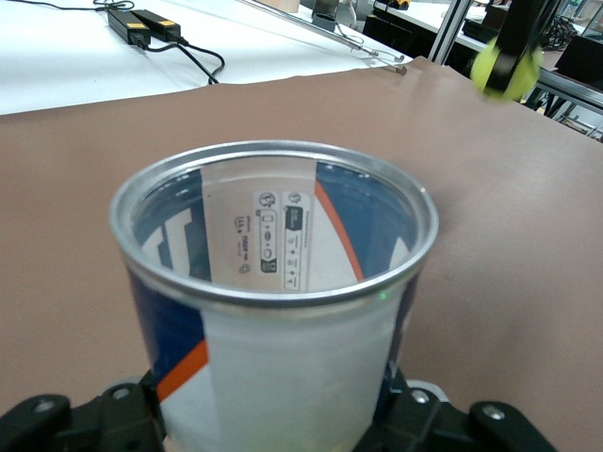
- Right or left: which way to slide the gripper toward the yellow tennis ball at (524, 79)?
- right
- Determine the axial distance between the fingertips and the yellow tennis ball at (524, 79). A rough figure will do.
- approx. 20 centimetres
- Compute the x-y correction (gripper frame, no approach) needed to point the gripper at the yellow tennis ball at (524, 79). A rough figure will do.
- 22 centimetres to the right, then 19 centimetres up
